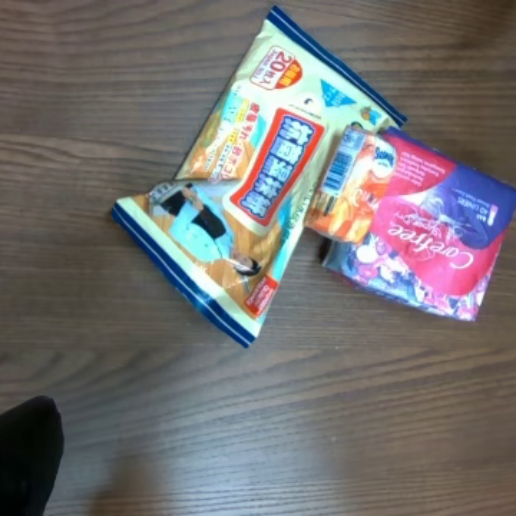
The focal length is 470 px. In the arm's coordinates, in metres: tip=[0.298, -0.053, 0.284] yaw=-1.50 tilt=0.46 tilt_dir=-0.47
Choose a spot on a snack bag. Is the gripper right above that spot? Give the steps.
Snack bag: pixel (214, 224)
Spot straight below the gripper: (208, 285)
Gap right in the picture ≈ 0.005 m
Gap up in the picture ≈ 0.043 m
Picture right, in the arm's axes = (cos(yaw), sin(yaw)) = (cos(-1.50), sin(-1.50)) = (0.071, -0.997)
Picture up, in the arm's axes = (-sin(yaw), cos(yaw)) = (0.997, 0.071)
Move = gap right * picture right + gap up * picture up = 0.005 * (0.071, -0.997) + 0.043 * (0.997, 0.071) = (0.043, -0.002) m
New position = tip + move = (0.298, -0.053) + (0.043, -0.002) = (0.341, -0.055) m
Length of the move = sqrt(0.043^2 + (-0.002)^2) = 0.043 m
Lined up (within 0.02 m)? 0.043 >= 0.02, so no
